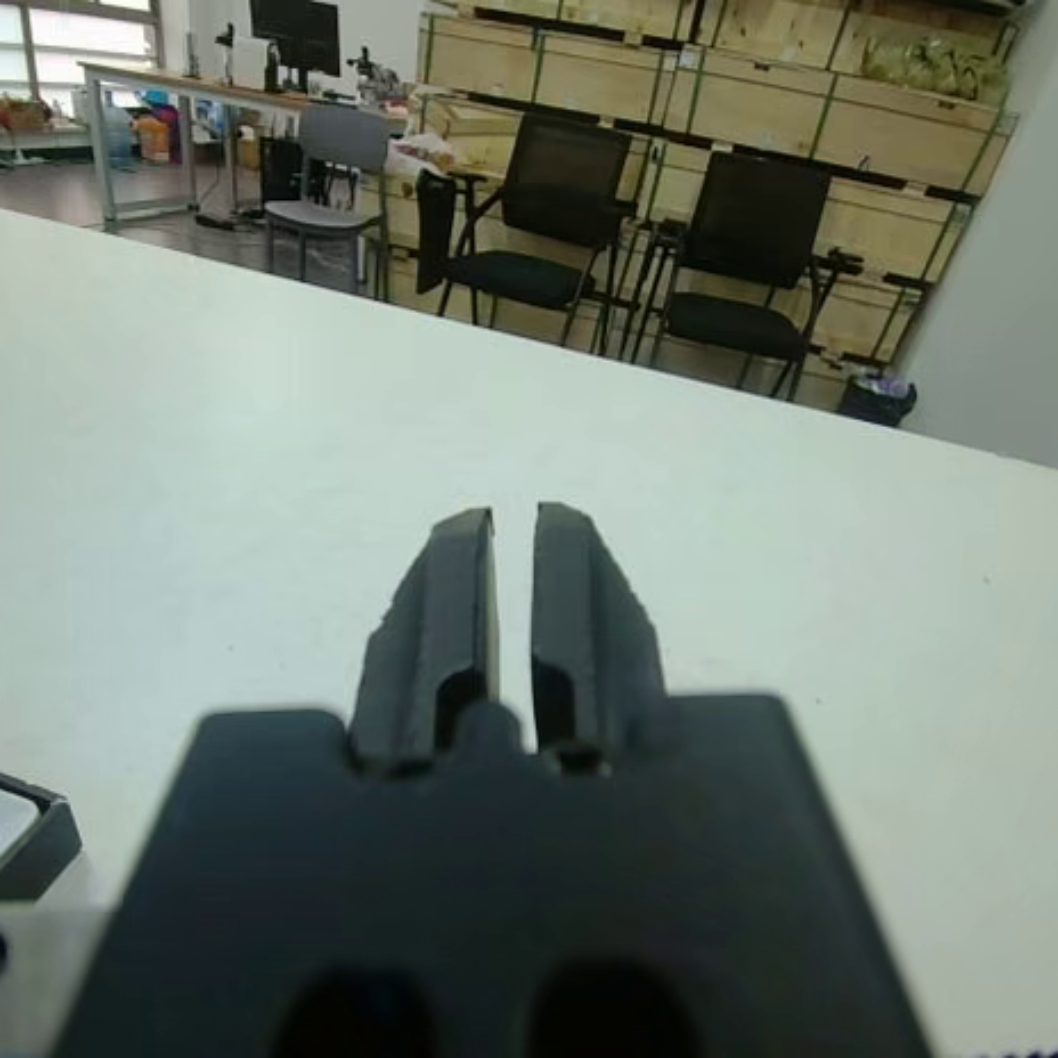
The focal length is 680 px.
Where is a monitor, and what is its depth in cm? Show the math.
Pixel: (302, 26)
Edge pixels: (250, 24), (338, 41)
Apparent size = sqrt((338 - 250)^2 + (41 - 24)^2) = 90 px
True size ≈ 48.8 cm
Depth = focal length * true size / apparent size = 680 * 48.8 / 90 = 368.7 cm
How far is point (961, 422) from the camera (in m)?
2.347
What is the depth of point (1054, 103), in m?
1.967
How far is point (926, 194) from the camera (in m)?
2.289
